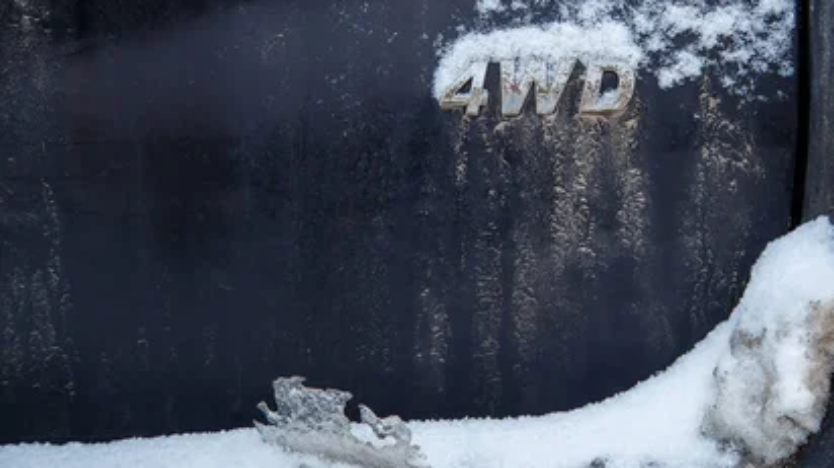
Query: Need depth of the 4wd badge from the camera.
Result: 122 cm
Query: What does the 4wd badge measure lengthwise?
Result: 11 cm
